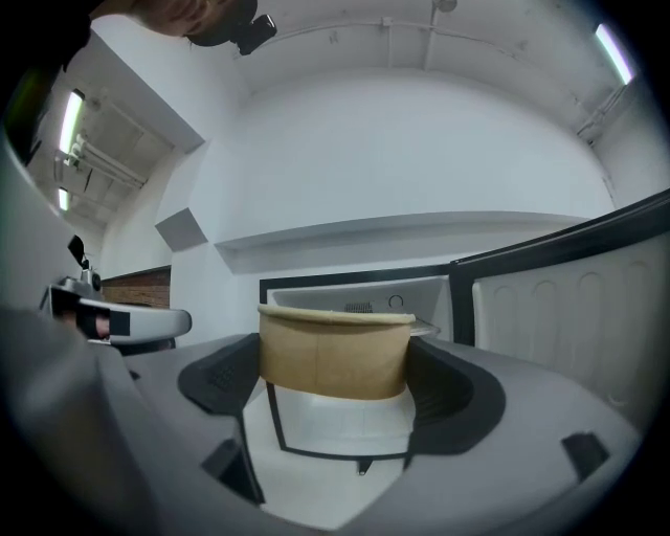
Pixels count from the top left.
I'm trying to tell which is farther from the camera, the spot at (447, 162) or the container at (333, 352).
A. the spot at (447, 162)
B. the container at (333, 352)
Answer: A
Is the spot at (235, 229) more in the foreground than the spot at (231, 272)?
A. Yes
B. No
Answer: A
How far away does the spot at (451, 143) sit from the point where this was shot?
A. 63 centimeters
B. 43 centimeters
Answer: A
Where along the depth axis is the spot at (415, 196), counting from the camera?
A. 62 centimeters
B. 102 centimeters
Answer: A
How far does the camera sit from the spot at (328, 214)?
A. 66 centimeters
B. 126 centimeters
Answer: A
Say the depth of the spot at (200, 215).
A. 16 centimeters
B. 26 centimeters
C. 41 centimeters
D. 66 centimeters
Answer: D
